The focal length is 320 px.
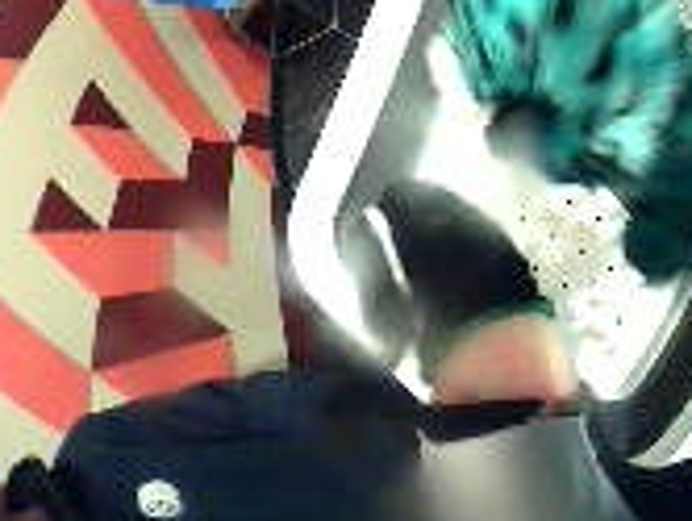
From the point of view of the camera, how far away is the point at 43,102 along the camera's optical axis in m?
0.80

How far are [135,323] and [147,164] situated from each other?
69.5 centimetres

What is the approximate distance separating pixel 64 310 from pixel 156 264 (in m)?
0.38

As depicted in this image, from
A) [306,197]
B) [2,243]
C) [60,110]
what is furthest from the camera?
[60,110]

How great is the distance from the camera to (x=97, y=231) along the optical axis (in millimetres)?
943

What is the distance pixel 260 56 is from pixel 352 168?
223.2 cm

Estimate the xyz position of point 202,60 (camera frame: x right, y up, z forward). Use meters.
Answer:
(-0.801, 1.133, 1.478)

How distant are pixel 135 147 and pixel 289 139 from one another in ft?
2.97

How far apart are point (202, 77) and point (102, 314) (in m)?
1.38

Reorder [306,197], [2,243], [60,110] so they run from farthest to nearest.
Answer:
1. [60,110]
2. [2,243]
3. [306,197]

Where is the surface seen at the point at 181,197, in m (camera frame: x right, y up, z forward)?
(-0.714, 0.252, 1.275)

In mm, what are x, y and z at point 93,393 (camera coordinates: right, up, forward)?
(-706, -456, 776)

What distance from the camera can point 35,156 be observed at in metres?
0.78

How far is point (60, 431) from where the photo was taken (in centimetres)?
66.9

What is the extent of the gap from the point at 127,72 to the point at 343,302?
1617 millimetres

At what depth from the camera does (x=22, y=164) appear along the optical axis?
2.421 feet

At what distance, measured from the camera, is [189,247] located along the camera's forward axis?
4.035 ft

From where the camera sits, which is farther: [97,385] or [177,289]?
[177,289]

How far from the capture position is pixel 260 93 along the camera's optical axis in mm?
1837

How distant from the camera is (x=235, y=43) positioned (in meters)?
1.72

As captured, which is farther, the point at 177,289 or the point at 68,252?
the point at 177,289

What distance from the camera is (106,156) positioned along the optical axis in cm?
102.3

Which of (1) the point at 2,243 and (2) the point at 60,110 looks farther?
(2) the point at 60,110
